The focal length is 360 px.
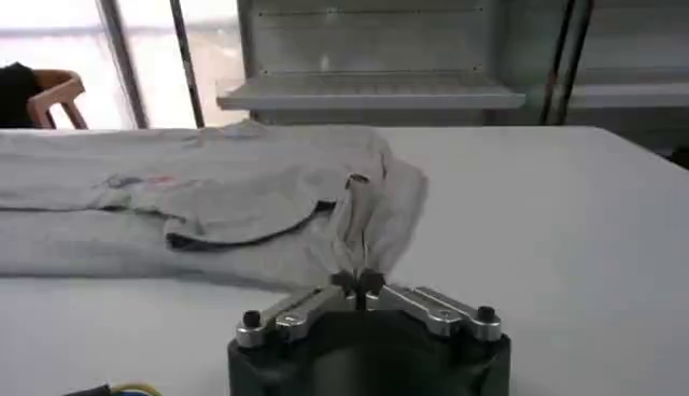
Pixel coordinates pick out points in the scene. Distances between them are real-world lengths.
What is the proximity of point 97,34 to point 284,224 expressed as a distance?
1.917 m

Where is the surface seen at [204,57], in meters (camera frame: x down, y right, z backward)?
(-0.658, -0.647, -1.584)

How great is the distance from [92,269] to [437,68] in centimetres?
131.1

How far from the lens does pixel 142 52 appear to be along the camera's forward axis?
63.97 inches

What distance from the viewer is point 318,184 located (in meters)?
0.338

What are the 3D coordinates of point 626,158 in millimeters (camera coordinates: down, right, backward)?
(-53, 317, -403)

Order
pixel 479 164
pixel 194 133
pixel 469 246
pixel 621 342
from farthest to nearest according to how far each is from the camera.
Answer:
1. pixel 194 133
2. pixel 479 164
3. pixel 469 246
4. pixel 621 342

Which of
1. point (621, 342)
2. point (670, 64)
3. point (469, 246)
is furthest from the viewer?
point (670, 64)

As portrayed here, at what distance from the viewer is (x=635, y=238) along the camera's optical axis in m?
0.264

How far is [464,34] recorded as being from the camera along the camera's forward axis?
4.124ft

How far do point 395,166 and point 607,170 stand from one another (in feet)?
0.735

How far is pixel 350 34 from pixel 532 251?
1.234 meters

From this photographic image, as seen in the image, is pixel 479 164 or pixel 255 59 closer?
pixel 479 164

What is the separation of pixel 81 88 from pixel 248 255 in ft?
5.480

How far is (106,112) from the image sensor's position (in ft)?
5.912

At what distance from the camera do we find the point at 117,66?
5.427 feet

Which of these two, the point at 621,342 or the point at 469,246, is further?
the point at 469,246

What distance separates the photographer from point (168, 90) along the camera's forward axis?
1689mm

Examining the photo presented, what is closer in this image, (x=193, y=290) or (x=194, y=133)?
(x=193, y=290)

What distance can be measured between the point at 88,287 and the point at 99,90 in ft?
6.439

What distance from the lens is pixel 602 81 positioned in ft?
3.708

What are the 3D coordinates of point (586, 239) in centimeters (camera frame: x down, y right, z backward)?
(2.6, 17.7, -26.4)

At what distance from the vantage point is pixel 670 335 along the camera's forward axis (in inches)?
7.27
